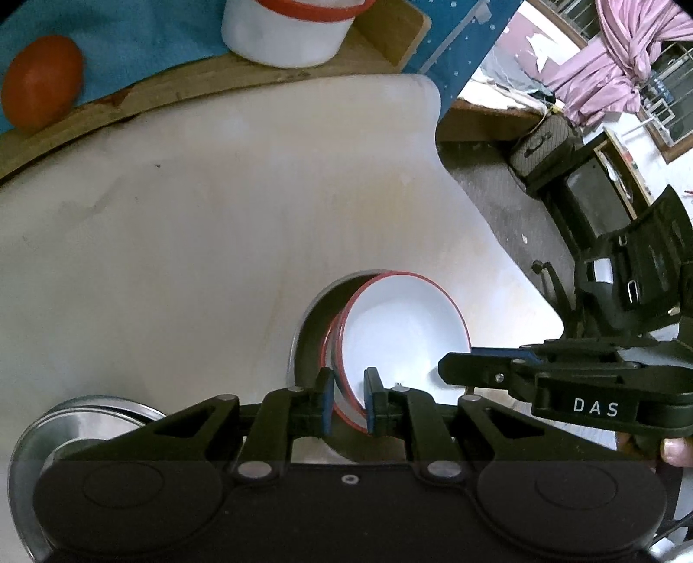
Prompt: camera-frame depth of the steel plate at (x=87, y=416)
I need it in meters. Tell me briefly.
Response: Looks like 0.140 m.

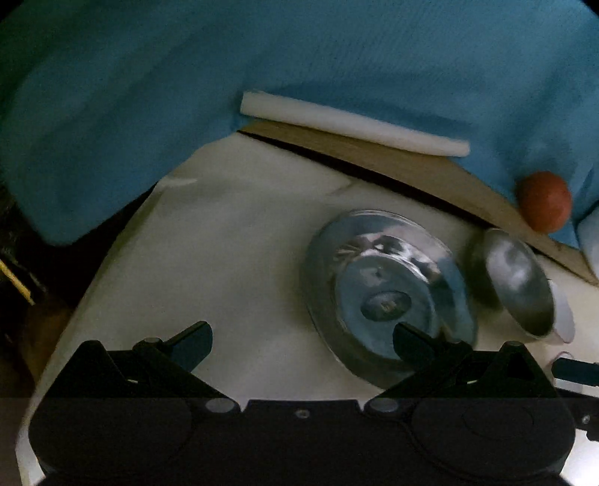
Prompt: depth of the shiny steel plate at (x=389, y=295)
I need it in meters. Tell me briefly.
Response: Looks like 0.222 m.

